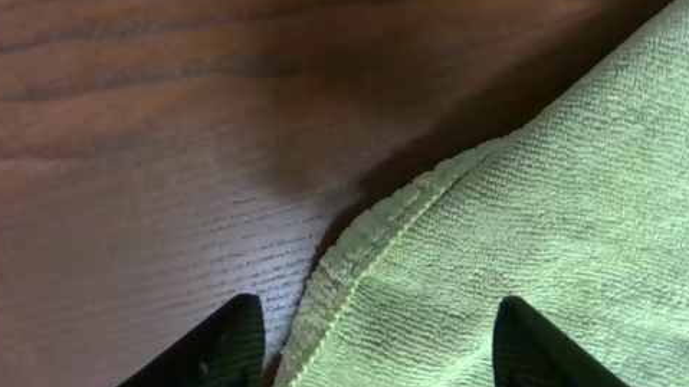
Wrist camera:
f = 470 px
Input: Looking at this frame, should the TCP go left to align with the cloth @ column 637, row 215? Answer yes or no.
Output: no
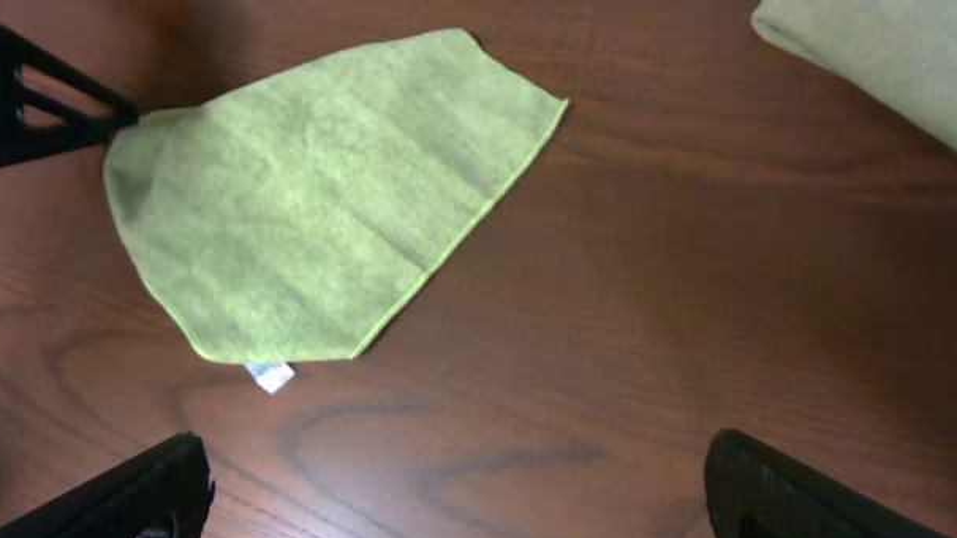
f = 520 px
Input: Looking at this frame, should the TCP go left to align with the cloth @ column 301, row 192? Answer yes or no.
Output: yes
